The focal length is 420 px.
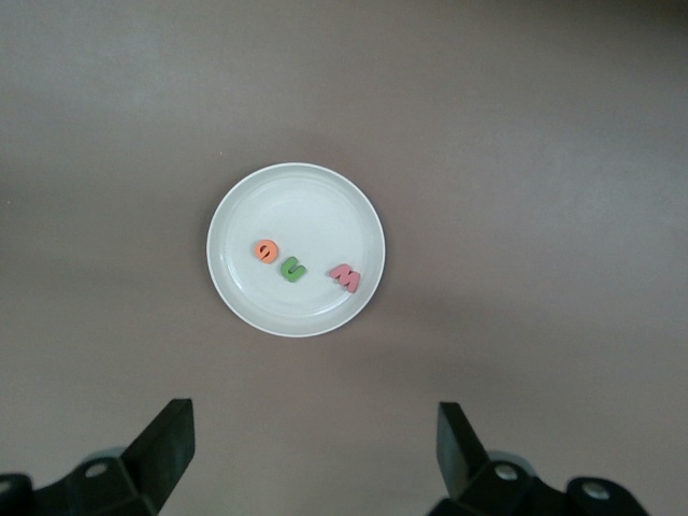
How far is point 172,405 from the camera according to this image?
14.1 centimetres

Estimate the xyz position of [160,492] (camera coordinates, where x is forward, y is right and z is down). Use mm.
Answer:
(123, -55, 69)

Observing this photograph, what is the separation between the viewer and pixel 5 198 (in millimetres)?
456

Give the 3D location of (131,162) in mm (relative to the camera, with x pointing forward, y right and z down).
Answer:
(458, -238, -107)

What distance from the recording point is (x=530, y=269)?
1.687ft

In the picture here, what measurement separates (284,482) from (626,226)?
548 mm

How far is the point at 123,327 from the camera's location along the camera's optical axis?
0.495 meters

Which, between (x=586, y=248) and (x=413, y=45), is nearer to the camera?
(x=413, y=45)

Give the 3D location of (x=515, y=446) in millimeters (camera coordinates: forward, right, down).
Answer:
(561, 229, 254)

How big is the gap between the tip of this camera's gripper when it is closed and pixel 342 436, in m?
0.416

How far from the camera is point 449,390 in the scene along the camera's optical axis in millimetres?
539

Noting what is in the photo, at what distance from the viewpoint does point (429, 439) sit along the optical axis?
0.551m

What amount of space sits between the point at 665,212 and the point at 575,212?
0.386 ft

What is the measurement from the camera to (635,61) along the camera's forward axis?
474mm

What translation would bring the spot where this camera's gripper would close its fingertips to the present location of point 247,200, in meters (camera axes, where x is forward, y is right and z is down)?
(0.300, -0.099, -0.126)

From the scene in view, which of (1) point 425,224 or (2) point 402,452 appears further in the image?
(2) point 402,452

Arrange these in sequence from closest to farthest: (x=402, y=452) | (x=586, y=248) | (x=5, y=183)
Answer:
(x=5, y=183)
(x=586, y=248)
(x=402, y=452)

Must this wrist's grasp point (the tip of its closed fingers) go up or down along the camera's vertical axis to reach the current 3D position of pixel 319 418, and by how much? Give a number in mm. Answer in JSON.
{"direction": "down", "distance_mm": 145}

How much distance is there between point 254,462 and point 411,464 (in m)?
0.209

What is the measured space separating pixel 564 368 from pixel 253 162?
0.473 metres

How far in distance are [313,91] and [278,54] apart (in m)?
0.053

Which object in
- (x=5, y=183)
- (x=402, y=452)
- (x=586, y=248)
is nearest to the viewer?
(x=5, y=183)

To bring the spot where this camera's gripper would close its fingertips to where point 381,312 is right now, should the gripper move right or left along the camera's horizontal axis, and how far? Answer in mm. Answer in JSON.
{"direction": "right", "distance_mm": 53}

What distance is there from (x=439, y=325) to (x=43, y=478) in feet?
1.775

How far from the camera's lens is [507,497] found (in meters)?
0.096

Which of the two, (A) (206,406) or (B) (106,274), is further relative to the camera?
(A) (206,406)

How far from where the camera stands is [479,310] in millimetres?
520
